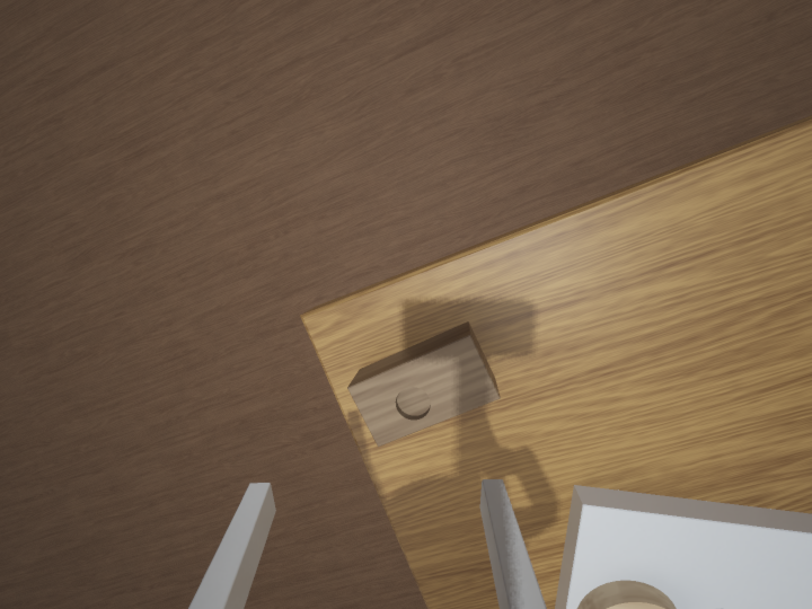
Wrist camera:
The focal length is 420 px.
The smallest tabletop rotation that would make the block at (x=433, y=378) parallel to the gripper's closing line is 25°.
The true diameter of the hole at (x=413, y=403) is 1.7 centimeters.
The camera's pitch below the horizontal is 77°.
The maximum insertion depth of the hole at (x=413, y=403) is 0.5 centimeters.
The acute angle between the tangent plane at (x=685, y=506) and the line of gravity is 0°.
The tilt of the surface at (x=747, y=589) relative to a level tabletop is 0°.
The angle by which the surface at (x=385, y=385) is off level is 0°.
